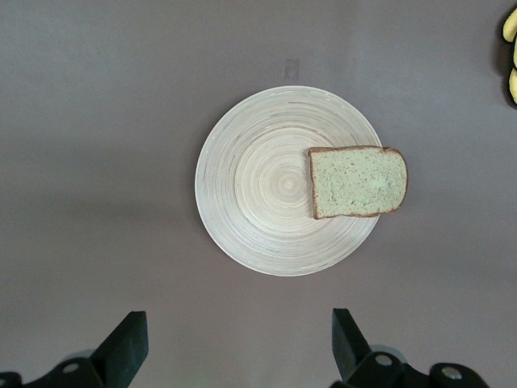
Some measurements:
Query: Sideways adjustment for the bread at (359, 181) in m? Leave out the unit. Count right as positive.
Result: +0.161
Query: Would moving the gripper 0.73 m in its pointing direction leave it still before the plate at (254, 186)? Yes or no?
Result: no
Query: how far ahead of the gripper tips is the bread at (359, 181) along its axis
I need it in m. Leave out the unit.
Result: 0.320
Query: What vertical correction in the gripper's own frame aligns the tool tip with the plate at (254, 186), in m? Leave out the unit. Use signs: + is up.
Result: +0.050
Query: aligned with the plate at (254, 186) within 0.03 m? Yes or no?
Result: no
